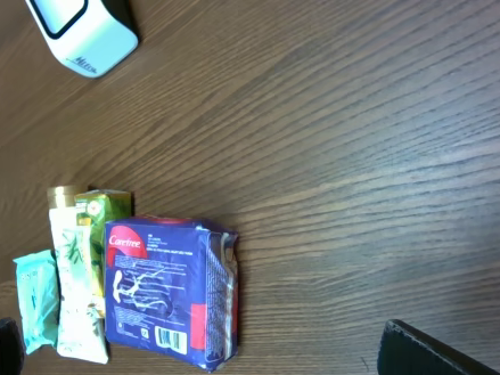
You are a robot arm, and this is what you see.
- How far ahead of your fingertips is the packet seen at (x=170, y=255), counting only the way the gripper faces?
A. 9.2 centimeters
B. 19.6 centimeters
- B
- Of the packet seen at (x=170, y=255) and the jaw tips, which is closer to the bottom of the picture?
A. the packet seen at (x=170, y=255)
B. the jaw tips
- B
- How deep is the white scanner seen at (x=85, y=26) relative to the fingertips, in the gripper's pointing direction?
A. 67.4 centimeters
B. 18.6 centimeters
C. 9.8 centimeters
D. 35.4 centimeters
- D
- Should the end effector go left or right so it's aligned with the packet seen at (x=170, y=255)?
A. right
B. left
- B
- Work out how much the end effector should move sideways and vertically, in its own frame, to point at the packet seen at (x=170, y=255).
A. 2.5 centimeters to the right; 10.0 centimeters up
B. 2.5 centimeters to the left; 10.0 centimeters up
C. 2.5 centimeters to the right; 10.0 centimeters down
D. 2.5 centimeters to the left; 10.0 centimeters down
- D
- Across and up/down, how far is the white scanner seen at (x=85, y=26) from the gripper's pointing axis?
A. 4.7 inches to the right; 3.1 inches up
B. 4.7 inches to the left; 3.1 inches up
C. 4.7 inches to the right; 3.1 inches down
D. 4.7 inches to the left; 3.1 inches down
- B
